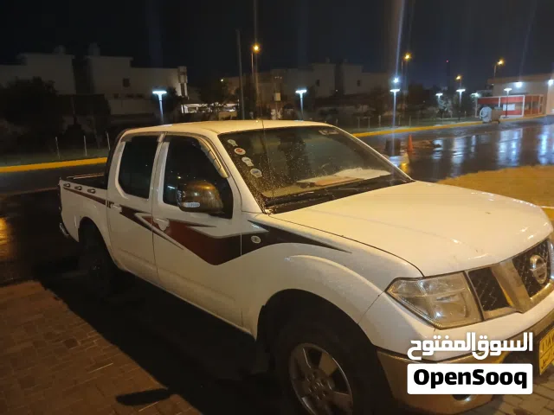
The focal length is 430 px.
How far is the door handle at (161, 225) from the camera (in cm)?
312.5
